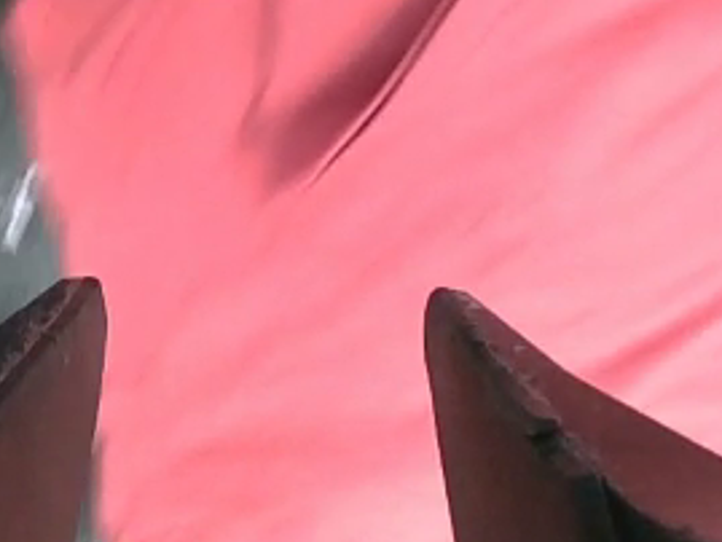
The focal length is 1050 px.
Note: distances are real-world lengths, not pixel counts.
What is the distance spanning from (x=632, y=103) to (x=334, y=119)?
3.22 inches

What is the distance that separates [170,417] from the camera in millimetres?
275

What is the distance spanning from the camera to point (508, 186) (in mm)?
275

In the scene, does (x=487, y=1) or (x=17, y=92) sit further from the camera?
(x=487, y=1)

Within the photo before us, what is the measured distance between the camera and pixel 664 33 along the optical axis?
0.269 metres

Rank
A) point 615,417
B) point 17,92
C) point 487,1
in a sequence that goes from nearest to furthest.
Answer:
point 615,417 < point 17,92 < point 487,1

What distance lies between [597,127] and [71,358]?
0.609ft

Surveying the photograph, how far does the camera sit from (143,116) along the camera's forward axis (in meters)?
0.234

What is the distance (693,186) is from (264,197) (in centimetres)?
12.3

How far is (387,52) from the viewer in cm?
24.4

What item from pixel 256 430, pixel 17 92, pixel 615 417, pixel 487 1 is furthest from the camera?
pixel 256 430

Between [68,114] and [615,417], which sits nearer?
[615,417]

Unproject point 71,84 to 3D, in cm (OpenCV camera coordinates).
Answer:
(-6.5, -4.2, 22.6)

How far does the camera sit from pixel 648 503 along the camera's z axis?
7.7 cm

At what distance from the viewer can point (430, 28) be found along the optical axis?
24.5 cm

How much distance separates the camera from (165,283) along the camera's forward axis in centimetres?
25.6

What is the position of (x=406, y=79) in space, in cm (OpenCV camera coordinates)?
(1.1, -4.6, 24.9)

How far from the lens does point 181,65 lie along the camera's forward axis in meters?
0.231

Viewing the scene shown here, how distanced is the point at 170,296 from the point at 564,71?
0.373ft

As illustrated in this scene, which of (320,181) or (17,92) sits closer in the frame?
(17,92)

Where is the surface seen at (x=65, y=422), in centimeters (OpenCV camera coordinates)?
(-3.5, 1.8, 12.2)

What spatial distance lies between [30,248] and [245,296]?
55 mm

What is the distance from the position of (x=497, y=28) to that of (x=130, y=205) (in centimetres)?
9.8
